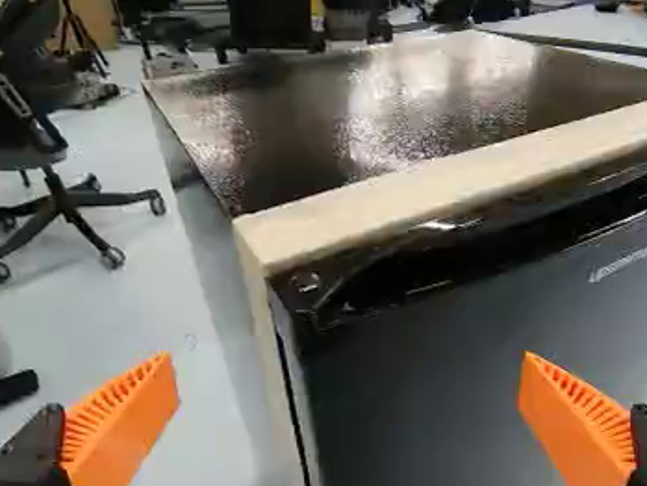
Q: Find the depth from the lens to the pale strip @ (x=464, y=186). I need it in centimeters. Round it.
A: The camera is 26 centimeters from the pale strip @ (x=464, y=186).
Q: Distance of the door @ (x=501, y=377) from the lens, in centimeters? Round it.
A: About 29 centimeters.
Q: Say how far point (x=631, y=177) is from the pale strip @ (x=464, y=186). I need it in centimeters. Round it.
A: Estimated: 12 centimeters.
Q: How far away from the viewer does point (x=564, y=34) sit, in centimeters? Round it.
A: It's roughly 448 centimeters from the lens.
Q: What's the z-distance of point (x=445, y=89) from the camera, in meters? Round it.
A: Roughly 0.42 meters from the viewpoint.
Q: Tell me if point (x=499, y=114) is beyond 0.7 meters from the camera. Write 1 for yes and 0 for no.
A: 0
